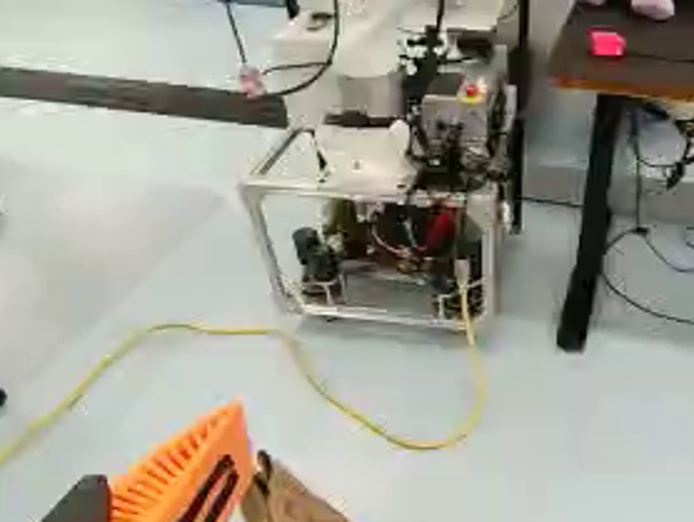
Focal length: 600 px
In this picture, how far from the camera is the spot at pixel 498,303? Report lengths in feet. Roughly is fine. Spell it out.
Answer:
five feet
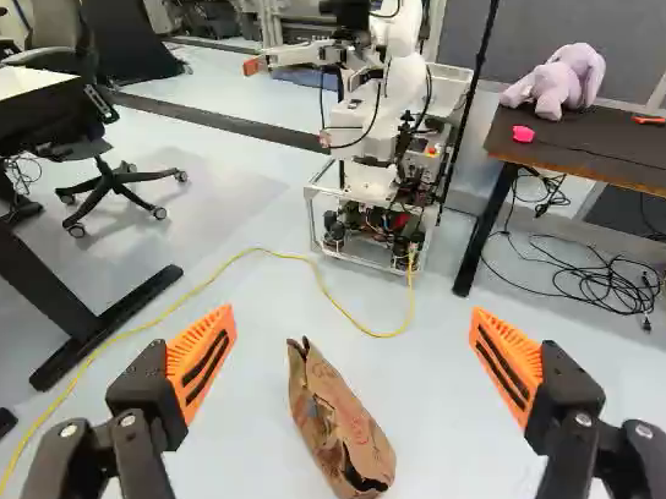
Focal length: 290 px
In this picture, how far from the camera is the crumpled brown paper bag at 339,428? Report lengths in feet. Roughly is fine. Spell it out.
Answer:
two feet
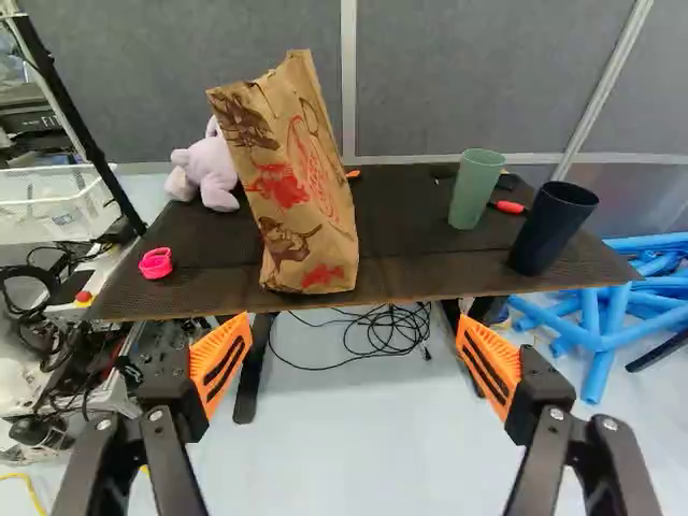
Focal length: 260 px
In this picture, how far from the camera is the dark table at 403,253? Report lengths in feet. Roughly is fine. Spell it out.
Answer:
two feet
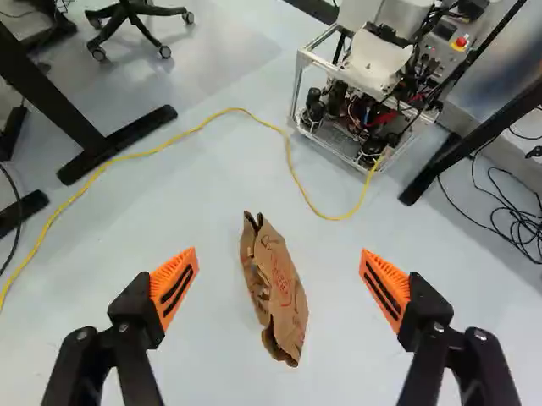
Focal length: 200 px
In this picture, how far from the camera is the spot at pixel 424,22? Report lengths in feet. Roughly is fine. Spell it out.
Answer:
two feet
